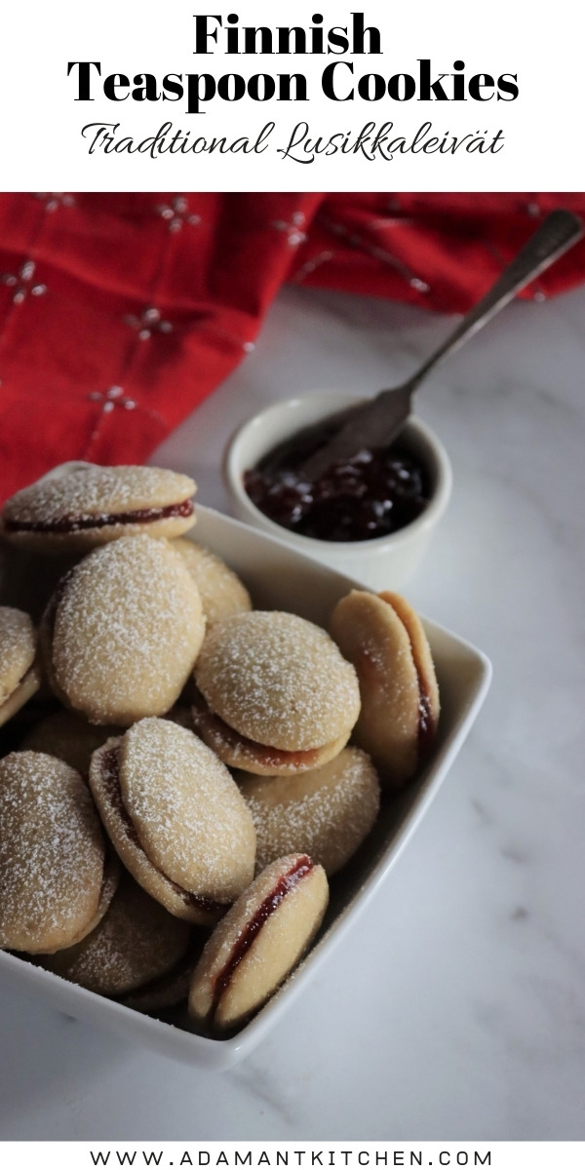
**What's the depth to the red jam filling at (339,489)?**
The photo places the red jam filling at (339,489) at a depth of 50.7 cm.

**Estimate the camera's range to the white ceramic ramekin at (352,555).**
The white ceramic ramekin at (352,555) sits 48.5 cm from the camera.

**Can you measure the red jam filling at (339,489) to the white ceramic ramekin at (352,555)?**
From the red jam filling at (339,489) to the white ceramic ramekin at (352,555) it is 3.1 cm.

